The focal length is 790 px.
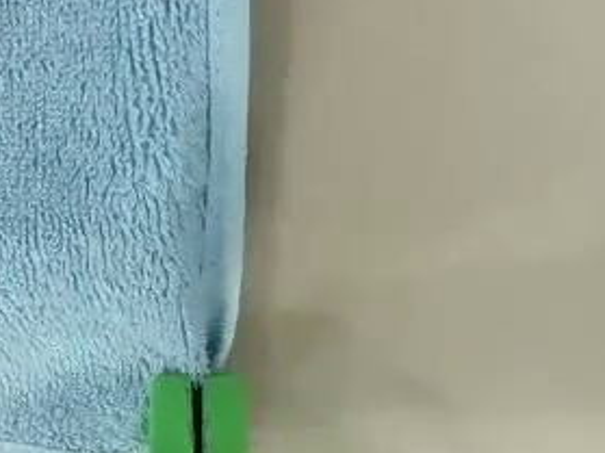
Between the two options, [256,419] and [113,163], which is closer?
[113,163]

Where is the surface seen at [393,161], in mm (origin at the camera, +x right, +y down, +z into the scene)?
(18, -12, 150)

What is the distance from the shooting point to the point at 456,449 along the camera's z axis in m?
0.177

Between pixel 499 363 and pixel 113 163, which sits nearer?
pixel 113 163

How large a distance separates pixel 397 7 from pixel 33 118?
71 mm

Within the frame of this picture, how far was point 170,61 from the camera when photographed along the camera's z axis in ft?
0.459

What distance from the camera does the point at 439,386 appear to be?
0.558 feet

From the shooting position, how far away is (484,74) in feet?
0.476

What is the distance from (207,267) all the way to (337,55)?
1.90 inches

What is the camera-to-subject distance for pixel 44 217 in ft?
0.489

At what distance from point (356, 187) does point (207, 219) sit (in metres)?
0.029

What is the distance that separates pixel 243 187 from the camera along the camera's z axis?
150mm

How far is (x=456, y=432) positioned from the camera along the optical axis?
0.175 metres

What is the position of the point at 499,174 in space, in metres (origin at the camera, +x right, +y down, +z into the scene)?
(0.039, -0.010, 0.153)

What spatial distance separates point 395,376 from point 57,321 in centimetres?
7.3

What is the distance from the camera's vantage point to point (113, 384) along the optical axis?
163 millimetres

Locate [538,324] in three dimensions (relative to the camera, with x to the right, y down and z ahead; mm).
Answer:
(52, 21, 166)

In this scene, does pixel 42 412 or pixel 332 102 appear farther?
pixel 42 412

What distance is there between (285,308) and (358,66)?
0.051 metres

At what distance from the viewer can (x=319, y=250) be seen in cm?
15.6
